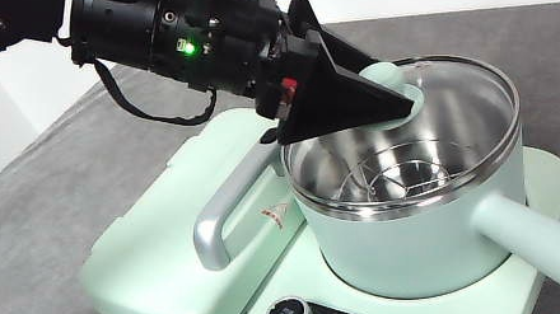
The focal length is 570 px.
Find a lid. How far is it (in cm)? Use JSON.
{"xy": [372, 173], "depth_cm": 42.8}
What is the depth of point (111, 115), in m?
0.942
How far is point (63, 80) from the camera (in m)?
1.391
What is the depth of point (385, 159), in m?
0.425
